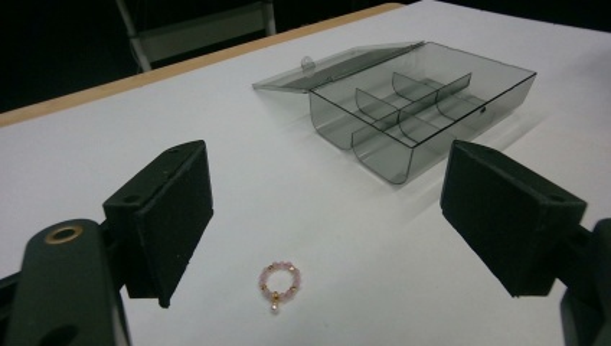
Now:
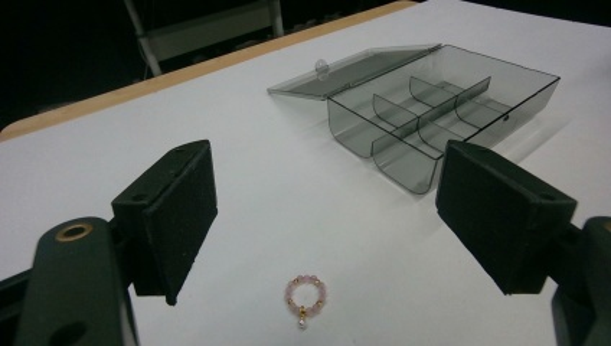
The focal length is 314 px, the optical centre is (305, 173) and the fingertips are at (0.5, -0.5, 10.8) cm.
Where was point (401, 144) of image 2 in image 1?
[382, 136]
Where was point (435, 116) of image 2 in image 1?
[416, 110]
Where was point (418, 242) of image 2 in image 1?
[395, 231]
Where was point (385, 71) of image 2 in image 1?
[367, 66]
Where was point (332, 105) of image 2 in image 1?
[314, 98]
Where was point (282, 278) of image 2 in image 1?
[258, 266]
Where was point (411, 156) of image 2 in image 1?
[392, 147]
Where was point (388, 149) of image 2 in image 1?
[368, 140]
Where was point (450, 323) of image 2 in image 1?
[423, 308]
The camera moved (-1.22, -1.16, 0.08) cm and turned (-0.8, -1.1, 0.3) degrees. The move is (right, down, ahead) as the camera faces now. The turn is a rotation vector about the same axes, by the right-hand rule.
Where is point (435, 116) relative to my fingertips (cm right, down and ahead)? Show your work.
Same point in image 1: (416, 110)
Lens distortion: small, but there's too little parallax to triangulate reliably
Estimated depth ≈ 31.4 cm
Right of the camera = (x - centre x) * depth / focal length = (435 - 305) * 31.4 / 314 = 13.0 cm
Down from the camera = (y - centre y) * depth / focal length = (116 - 173) * 31.4 / 314 = -5.7 cm
From the fingertips = (right, down, depth) - fingertips = (13.0, -5.7, 31.4) - (0.5, -0.5, 10.8) = (12.5, -5.2, 20.6) cm
Would closing now pinch that exact spot? no
